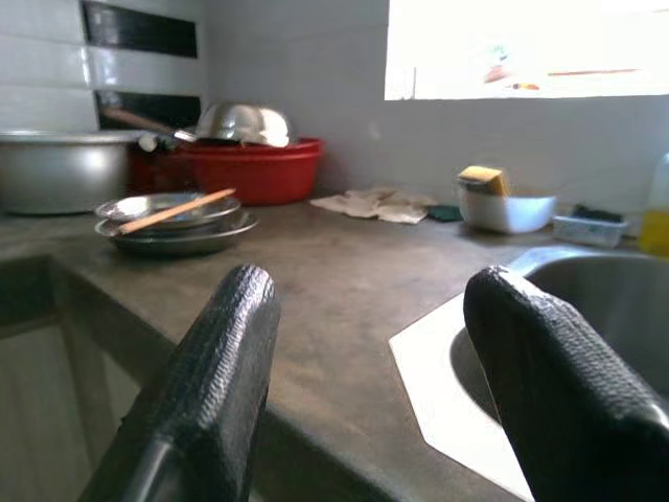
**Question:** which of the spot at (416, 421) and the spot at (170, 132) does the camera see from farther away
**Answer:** the spot at (170, 132)

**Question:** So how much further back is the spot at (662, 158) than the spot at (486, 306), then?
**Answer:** 18.0 inches

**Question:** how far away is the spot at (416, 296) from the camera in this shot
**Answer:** 15.2 inches

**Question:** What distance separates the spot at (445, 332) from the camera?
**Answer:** 12.6 inches

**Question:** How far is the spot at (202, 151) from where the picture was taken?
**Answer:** 29.3 inches

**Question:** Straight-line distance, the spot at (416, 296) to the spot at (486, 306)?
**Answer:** 11.8 inches

